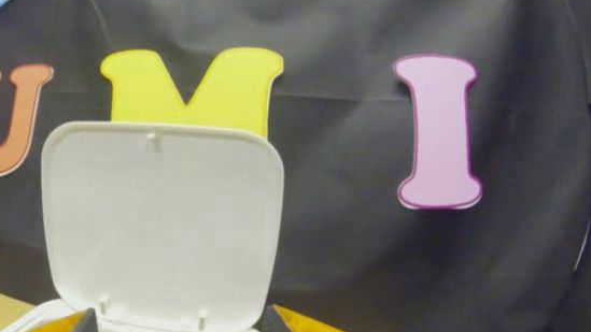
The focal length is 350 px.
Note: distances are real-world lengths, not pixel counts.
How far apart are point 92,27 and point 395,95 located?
0.63 m

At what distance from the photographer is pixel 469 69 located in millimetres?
575

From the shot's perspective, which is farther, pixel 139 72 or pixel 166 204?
pixel 139 72

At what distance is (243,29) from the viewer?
1.963ft

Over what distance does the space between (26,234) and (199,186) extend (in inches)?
24.47

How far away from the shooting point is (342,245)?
0.60 metres

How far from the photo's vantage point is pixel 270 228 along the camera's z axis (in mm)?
253

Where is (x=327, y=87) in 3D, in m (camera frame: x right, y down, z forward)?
(0.063, -0.156, 0.602)

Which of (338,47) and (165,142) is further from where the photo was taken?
(338,47)

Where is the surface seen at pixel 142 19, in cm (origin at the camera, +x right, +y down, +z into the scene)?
(-28.6, -34.3, 58.7)

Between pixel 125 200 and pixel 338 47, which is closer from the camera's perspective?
pixel 125 200

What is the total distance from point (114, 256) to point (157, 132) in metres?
0.13

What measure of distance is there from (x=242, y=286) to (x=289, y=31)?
521 mm

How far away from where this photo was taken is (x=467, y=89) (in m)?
0.58

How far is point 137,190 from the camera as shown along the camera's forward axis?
0.24m

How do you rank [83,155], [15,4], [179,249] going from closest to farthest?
[83,155] → [179,249] → [15,4]

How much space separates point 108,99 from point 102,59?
102 millimetres

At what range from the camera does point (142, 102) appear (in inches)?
23.01

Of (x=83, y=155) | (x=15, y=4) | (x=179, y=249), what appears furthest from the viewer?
(x=15, y=4)

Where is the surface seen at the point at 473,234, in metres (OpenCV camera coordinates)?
(0.365, 0.145, 0.604)

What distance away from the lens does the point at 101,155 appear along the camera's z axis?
22.6 centimetres

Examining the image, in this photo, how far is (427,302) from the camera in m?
0.63

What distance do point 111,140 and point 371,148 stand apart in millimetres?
461
